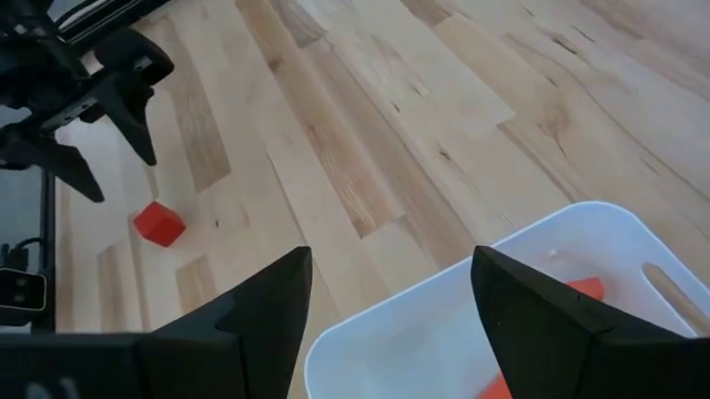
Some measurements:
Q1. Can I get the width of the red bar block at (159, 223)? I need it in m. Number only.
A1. 0.042

